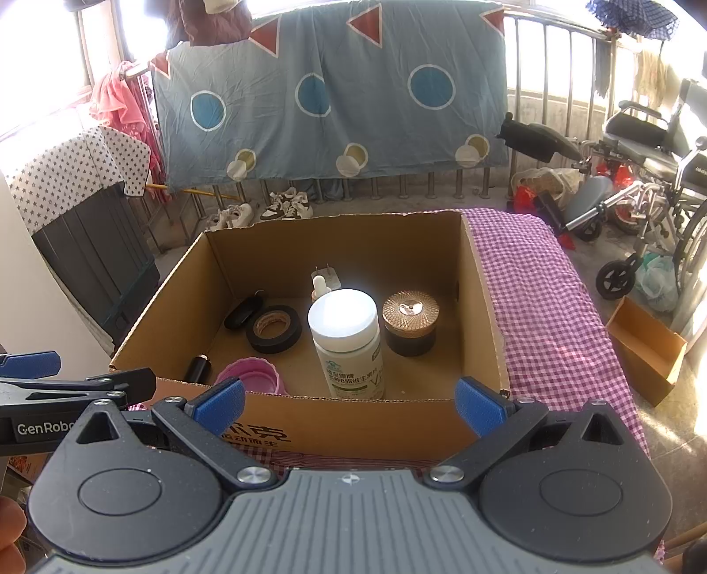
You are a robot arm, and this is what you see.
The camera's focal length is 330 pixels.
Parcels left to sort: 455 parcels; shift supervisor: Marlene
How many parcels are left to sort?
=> There are 455 parcels left to sort.
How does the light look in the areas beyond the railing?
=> Very bright and washed out
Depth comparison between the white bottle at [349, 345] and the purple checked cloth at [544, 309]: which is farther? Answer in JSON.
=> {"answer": "purple checked cloth"}
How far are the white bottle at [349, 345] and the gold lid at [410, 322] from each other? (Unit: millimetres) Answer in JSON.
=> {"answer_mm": 96}
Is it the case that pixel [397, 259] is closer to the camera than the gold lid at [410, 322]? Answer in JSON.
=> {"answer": false}
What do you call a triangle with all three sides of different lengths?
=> A scalene triangle
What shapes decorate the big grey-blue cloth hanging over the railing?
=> Circles and triangles
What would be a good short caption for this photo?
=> Robot gripper facing an open cardboard box
